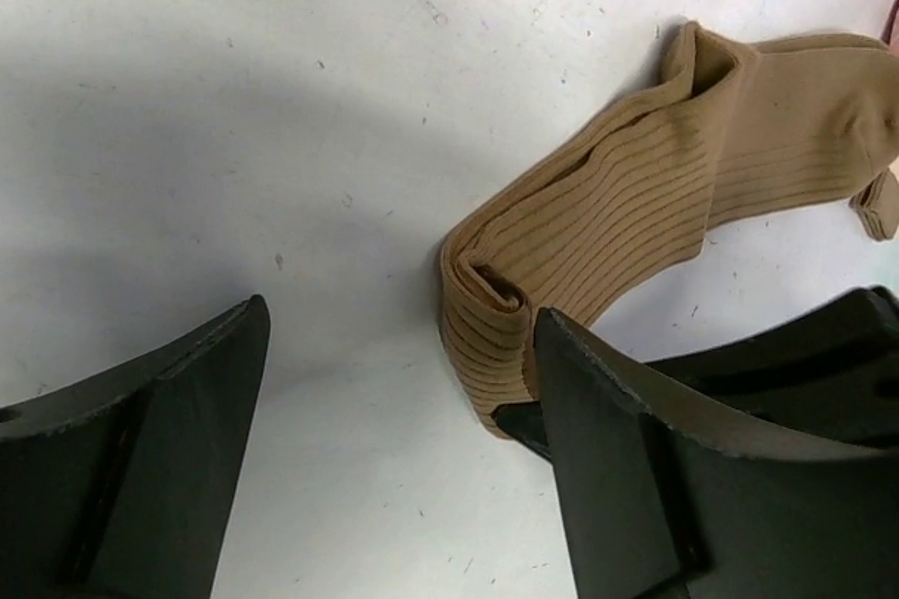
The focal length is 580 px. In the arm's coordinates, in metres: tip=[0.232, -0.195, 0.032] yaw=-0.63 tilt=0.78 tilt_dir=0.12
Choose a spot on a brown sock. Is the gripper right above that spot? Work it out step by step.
Brown sock: pixel (748, 129)
Where the gripper would land: (352, 282)
Gap right in the image ~ 0.186 m
Gap up in the image ~ 0.029 m
Image right, in the arm's axes = (cos(yaw), sin(yaw)) = (cos(-0.63), sin(-0.63)) = (0.808, -0.589)
Image up, in the arm's axes = (-sin(yaw), cos(yaw)) = (0.589, 0.808)
Move = gap right * image right + gap up * image up = 0.186 * (0.808, -0.589) + 0.029 * (0.589, 0.808) = (0.167, -0.086) m
New position = tip + move = (0.232, -0.195) + (0.167, -0.086) = (0.399, -0.281) m
Distance to move = sqrt(0.167**2 + (-0.086)**2) = 0.188 m
Lined up (within 0.02 m)? 0.188 >= 0.02, so no
